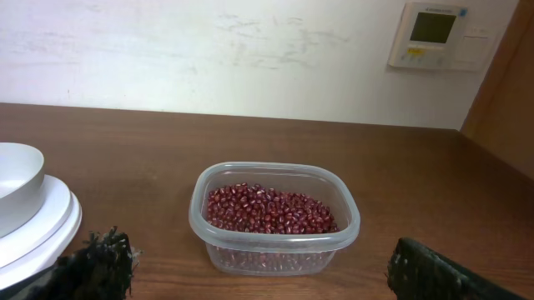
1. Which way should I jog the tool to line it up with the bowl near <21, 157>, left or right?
left
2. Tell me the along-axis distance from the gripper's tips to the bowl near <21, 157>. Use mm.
181 mm
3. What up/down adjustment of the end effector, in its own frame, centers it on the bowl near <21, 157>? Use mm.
55 mm down
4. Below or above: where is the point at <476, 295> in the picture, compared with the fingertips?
below
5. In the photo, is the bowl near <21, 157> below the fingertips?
no
